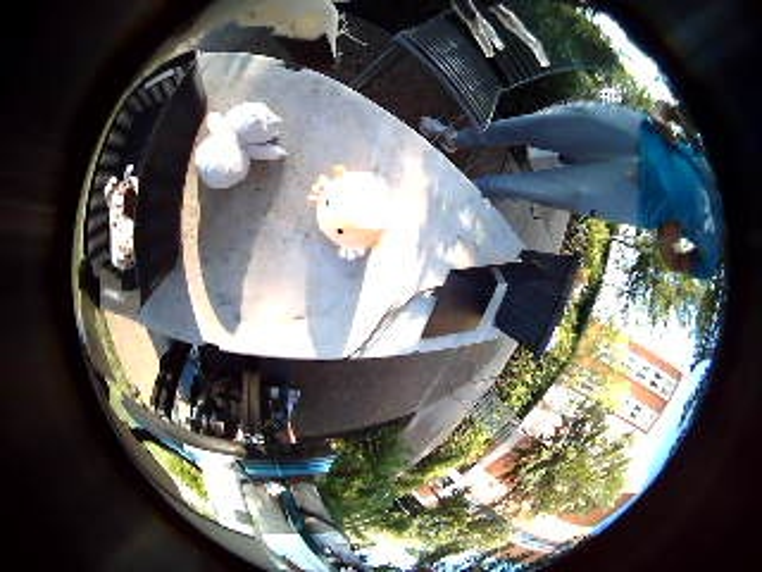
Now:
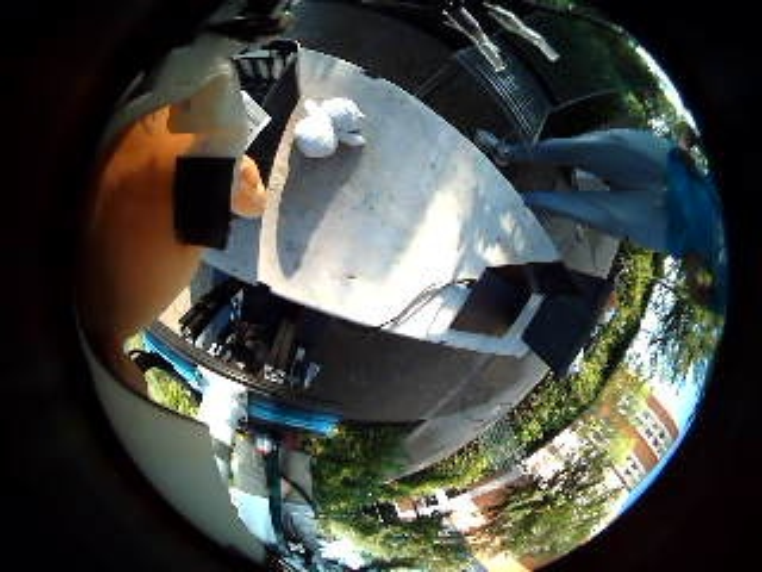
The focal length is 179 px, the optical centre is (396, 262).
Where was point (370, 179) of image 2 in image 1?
[298, 200]
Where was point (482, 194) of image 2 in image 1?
[436, 193]
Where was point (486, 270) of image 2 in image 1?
[450, 273]
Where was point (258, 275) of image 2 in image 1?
[201, 335]
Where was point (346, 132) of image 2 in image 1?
[258, 145]
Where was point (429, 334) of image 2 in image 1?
[401, 349]
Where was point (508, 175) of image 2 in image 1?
[457, 162]
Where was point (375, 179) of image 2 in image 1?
[304, 199]
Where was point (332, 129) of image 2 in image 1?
[237, 147]
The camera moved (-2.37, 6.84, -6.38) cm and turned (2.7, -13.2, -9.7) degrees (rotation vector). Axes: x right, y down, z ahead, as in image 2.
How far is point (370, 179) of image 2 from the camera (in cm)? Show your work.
Match in image 1: (298, 200)
Lens distortion: too large to triangulate
Estimated depth ≈ 37.8 cm
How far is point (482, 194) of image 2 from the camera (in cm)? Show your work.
Match in image 1: (436, 193)
Lens distortion: too large to triangulate
Estimated depth ≈ 46.5 cm
